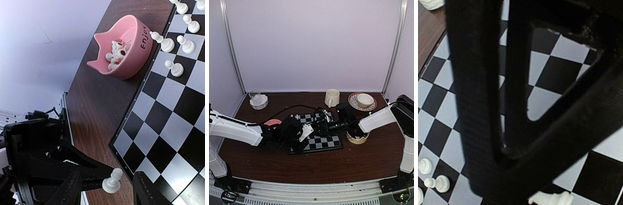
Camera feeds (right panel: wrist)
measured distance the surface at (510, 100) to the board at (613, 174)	9.0 cm
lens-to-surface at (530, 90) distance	18.5 cm
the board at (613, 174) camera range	13.4 cm
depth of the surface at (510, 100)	10.1 cm
